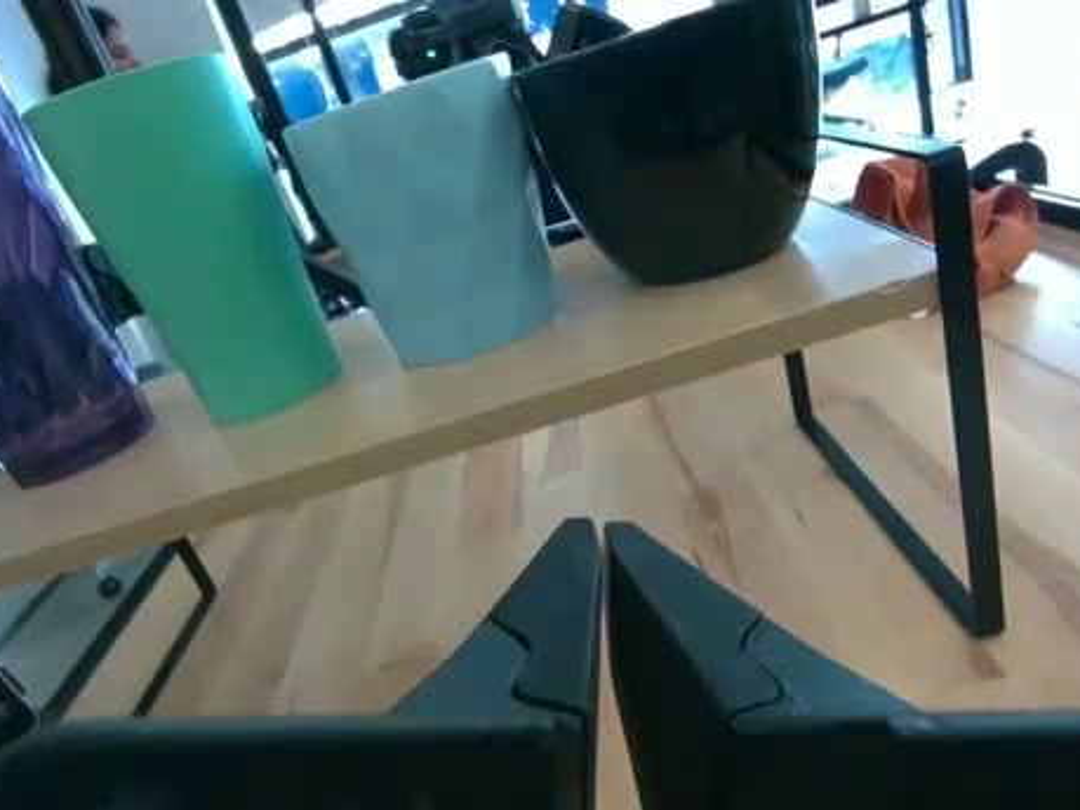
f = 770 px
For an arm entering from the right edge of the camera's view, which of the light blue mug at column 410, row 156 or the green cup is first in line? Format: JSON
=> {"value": "the light blue mug"}
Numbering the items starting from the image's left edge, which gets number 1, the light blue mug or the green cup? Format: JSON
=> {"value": "the green cup"}
